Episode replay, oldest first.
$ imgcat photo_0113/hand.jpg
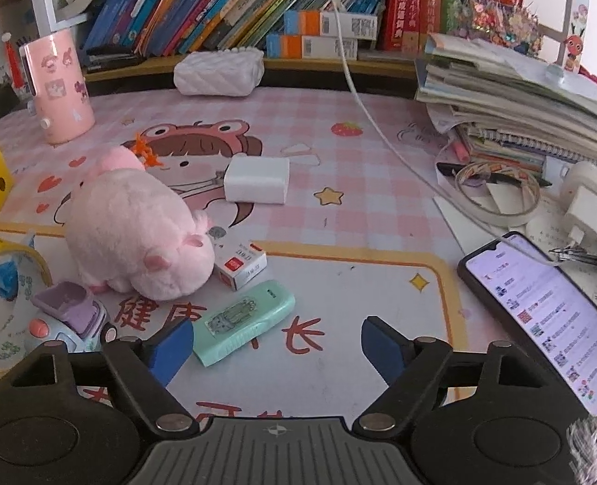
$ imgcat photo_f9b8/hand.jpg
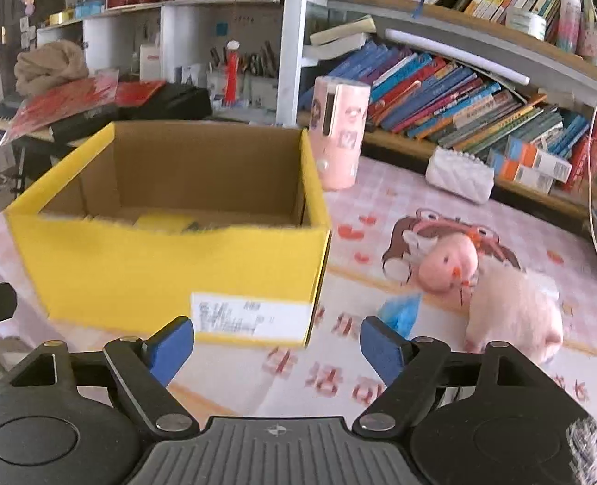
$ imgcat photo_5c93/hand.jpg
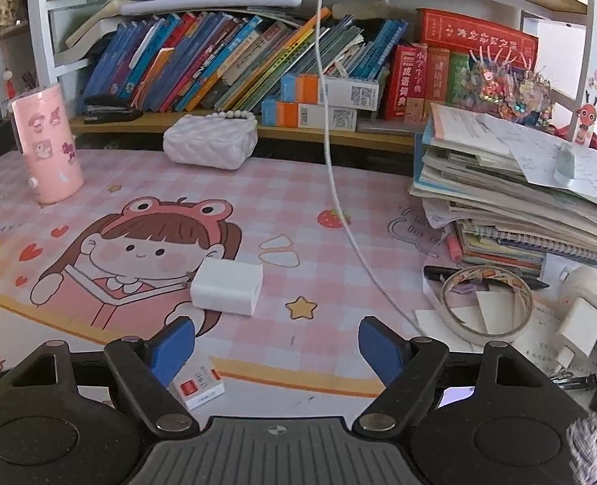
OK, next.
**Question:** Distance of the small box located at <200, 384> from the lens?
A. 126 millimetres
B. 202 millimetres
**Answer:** B. 202 millimetres

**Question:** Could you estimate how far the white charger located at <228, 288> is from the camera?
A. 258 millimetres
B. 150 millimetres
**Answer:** A. 258 millimetres

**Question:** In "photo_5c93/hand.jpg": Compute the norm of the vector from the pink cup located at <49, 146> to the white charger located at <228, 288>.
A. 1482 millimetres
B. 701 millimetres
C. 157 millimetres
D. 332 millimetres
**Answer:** D. 332 millimetres

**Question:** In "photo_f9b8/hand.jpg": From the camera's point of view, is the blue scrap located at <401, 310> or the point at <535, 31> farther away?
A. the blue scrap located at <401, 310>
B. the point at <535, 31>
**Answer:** B. the point at <535, 31>

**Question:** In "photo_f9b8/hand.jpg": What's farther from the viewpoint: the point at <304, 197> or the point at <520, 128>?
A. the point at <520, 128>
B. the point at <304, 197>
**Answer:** A. the point at <520, 128>

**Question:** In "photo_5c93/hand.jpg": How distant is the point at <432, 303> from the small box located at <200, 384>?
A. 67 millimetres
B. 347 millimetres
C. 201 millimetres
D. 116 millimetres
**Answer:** C. 201 millimetres

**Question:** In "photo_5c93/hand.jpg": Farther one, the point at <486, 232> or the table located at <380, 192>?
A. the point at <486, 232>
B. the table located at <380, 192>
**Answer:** B. the table located at <380, 192>

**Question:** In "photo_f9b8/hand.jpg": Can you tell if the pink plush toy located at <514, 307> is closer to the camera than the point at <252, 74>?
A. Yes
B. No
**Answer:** A. Yes

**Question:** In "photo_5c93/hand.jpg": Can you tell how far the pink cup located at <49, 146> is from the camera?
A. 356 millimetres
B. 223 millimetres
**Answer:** A. 356 millimetres

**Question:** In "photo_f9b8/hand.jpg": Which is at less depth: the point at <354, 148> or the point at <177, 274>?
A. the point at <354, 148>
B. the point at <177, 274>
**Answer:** B. the point at <177, 274>

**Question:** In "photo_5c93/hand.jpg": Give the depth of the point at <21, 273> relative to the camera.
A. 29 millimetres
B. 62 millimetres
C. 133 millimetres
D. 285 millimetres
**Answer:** D. 285 millimetres

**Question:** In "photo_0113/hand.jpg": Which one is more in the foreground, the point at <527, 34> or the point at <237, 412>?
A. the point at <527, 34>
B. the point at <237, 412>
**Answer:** B. the point at <237, 412>

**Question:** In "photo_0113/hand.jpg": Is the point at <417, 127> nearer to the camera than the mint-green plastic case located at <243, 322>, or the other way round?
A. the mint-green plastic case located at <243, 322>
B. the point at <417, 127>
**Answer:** A. the mint-green plastic case located at <243, 322>

